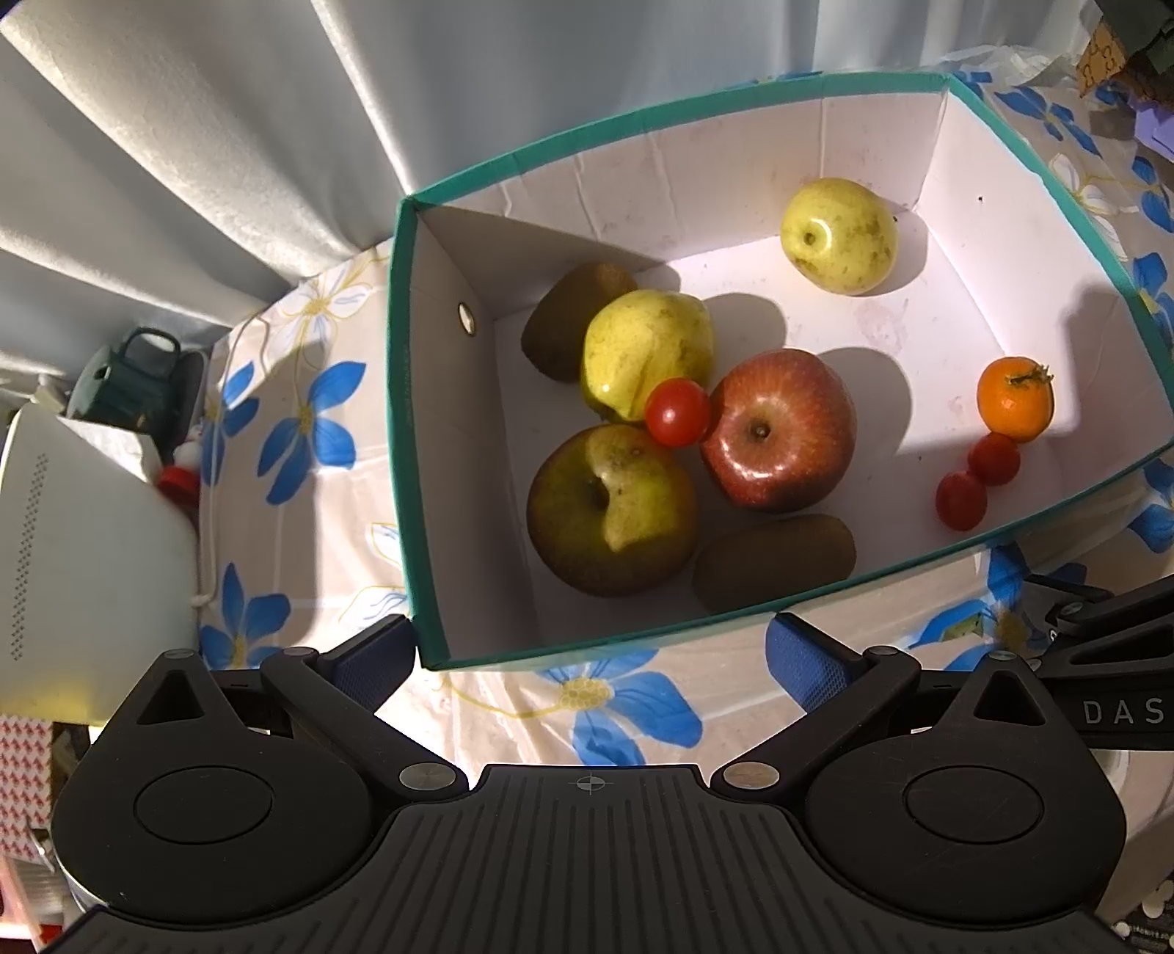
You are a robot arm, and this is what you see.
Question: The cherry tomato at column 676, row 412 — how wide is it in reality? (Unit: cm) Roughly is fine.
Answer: 3 cm

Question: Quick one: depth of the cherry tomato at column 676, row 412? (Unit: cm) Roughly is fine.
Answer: 21 cm

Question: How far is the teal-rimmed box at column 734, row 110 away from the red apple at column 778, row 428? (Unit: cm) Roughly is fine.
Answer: 15 cm

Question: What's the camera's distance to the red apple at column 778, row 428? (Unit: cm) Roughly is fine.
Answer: 20 cm

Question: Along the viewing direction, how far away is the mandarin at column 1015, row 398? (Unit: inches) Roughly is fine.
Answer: 8 in

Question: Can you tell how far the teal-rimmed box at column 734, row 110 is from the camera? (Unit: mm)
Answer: 203 mm

